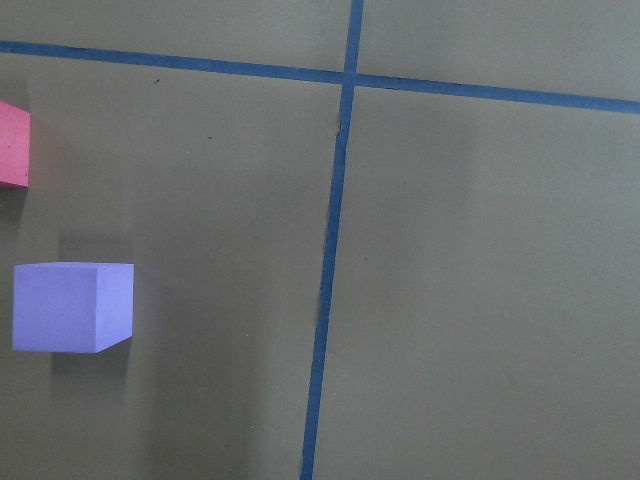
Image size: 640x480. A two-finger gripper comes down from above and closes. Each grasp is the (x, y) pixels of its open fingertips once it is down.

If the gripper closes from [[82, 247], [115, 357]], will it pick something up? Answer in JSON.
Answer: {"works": true}

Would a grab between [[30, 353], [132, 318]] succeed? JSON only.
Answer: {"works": true}

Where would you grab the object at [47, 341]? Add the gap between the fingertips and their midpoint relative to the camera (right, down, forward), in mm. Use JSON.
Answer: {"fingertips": [[67, 358], [81, 249]], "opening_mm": 83, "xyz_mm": [-187, 50, 350]}

